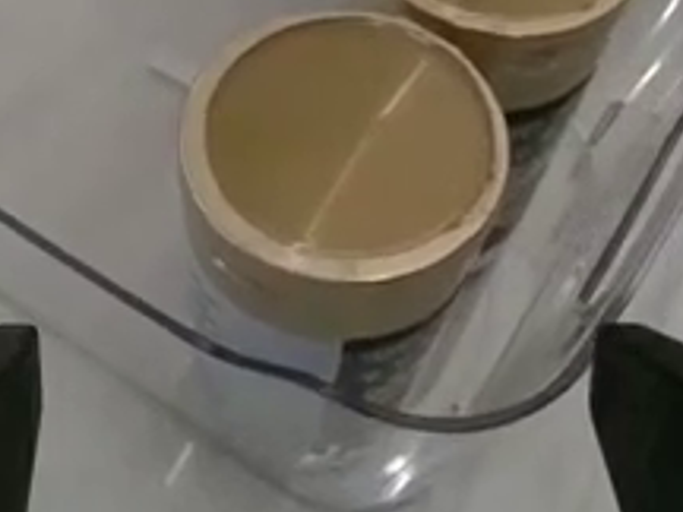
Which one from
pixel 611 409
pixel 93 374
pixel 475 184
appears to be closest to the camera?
pixel 611 409

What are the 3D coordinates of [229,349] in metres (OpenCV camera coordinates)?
(-0.022, 0.018, 0.195)

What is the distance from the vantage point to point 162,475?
26.8 centimetres

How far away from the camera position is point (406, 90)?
7.47 inches

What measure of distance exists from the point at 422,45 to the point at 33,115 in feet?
0.539

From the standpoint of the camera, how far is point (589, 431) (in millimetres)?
285

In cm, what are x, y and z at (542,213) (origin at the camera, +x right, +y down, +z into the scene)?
(5.8, -1.3, 31.3)

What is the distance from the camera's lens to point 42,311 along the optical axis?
0.285m

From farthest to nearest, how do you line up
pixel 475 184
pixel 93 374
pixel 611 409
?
1. pixel 93 374
2. pixel 475 184
3. pixel 611 409

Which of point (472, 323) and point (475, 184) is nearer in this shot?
point (475, 184)

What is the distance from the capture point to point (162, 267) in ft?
0.967

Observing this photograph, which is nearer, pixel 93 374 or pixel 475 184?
pixel 475 184

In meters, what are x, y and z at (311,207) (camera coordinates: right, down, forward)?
(-0.006, -0.009, 0.178)

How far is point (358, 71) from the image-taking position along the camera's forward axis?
0.191 metres

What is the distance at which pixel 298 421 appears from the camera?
22.8 centimetres

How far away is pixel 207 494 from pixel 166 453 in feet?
0.050

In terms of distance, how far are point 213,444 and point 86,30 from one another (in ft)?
0.480

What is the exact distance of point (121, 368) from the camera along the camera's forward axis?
280mm

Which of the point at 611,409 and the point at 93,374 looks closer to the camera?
the point at 611,409

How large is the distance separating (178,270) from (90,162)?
4.6 cm

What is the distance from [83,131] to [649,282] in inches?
6.88

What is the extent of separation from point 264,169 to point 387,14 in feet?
0.136

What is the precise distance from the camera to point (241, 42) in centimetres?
18.8
